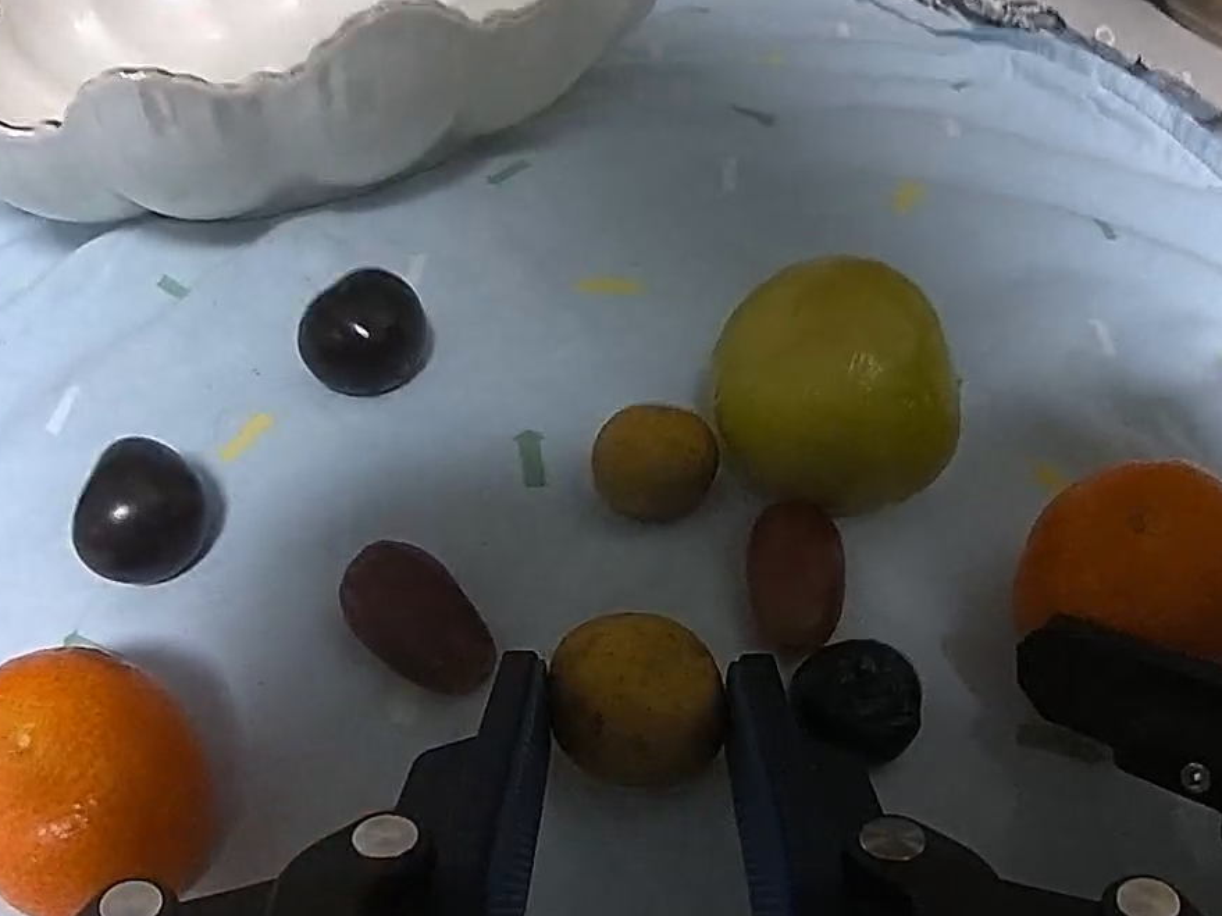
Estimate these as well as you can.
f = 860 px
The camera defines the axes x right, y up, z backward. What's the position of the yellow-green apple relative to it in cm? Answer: (3.4, 1.2, -14.0)
